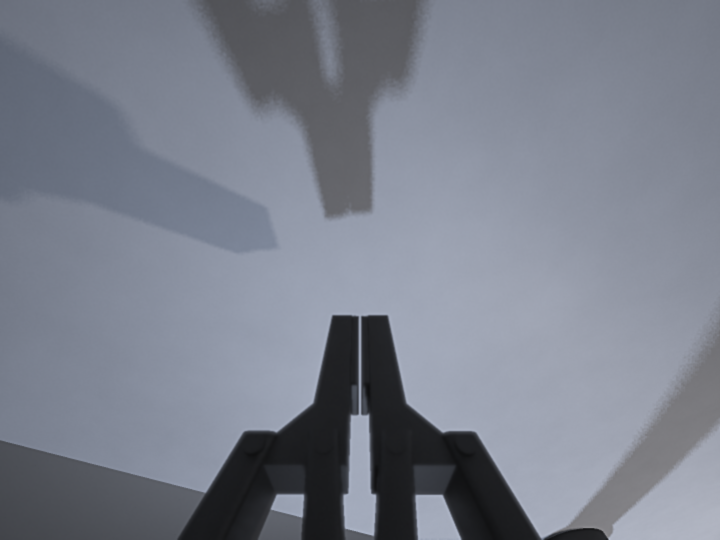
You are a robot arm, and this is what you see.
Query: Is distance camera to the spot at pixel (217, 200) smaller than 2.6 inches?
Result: no
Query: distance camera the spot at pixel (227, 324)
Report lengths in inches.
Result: around 5.3 inches
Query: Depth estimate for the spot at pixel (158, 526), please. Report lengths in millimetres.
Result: around 1493 millimetres
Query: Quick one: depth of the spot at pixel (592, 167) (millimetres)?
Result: around 122 millimetres
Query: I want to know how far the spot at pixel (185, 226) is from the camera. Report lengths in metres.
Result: around 0.113 metres
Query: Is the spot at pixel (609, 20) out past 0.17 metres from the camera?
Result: no
